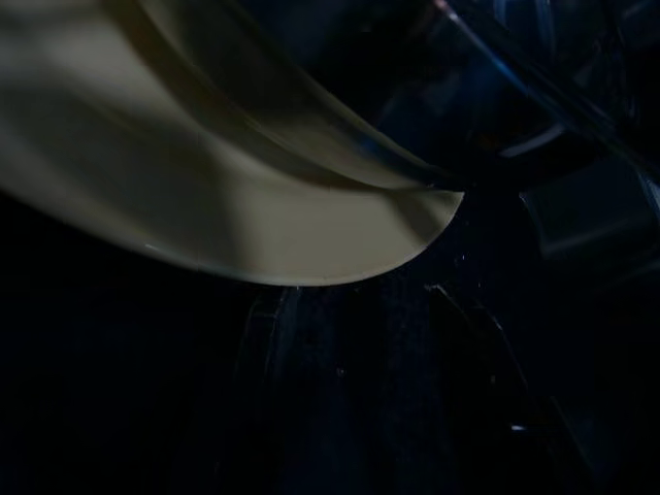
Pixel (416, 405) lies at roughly 6.1 inches from the camera.
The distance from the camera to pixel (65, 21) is 4.1 inches.
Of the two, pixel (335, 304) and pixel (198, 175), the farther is pixel (335, 304).
